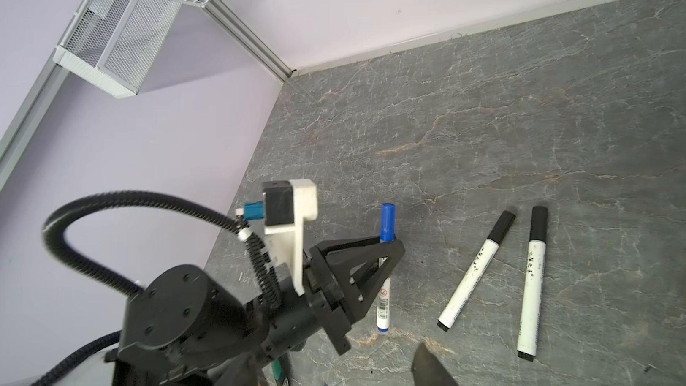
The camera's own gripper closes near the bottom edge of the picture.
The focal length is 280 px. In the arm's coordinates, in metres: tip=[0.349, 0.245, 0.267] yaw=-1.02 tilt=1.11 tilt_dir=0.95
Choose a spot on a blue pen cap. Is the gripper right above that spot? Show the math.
Blue pen cap: pixel (388, 208)
Where the gripper would land: (499, 370)
Error right in the image ≈ -0.042 m
Error up in the image ≈ 0.131 m
Image right, in the arm's axes = (cos(yaw), sin(yaw)) = (cos(-1.02), sin(-1.02)) = (0.523, -0.852)
Image up, in the arm's axes = (-sin(yaw), cos(yaw)) = (0.852, 0.523)
Move = error right × image right + error up × image up = -0.042 × (0.523, -0.852) + 0.131 × (0.852, 0.523) = (0.090, 0.104) m
Target = tip + move = (0.349, 0.245) + (0.090, 0.104) = (0.439, 0.349) m
Length of the move = √(0.090² + 0.104²) = 0.138 m
Lined up (within 0.02 m)? 0.138 ≥ 0.02, so no
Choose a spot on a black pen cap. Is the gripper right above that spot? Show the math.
Black pen cap: pixel (498, 232)
Where the gripper would land: (499, 370)
Error right in the image ≈ 0.032 m
Error up in the image ≈ 0.120 m
Image right, in the arm's axes = (cos(yaw), sin(yaw)) = (cos(-1.02), sin(-1.02)) = (0.523, -0.852)
Image up, in the arm's axes = (-sin(yaw), cos(yaw)) = (0.852, 0.523)
Move = error right × image right + error up × image up = 0.032 × (0.523, -0.852) + 0.120 × (0.852, 0.523) = (0.119, 0.035) m
Target = tip + move = (0.349, 0.245) + (0.119, 0.035) = (0.468, 0.280) m
Length of the move = √(0.119² + 0.035²) = 0.124 m
Lined up (within 0.02 m)? 0.124 ≥ 0.02, so no
